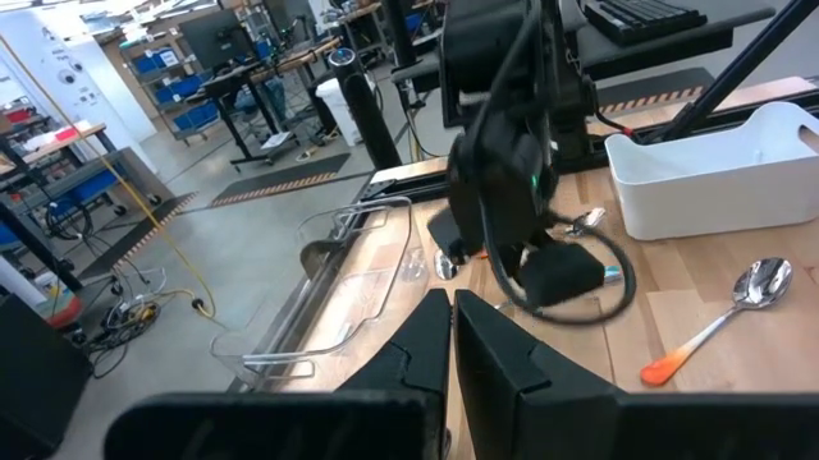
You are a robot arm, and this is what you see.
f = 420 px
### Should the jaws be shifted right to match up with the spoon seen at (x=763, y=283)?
yes

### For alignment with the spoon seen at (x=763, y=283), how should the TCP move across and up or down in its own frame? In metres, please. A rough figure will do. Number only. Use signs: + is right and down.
(0.30, 0.11)

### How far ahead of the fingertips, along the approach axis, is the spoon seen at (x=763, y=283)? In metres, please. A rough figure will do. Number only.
0.23

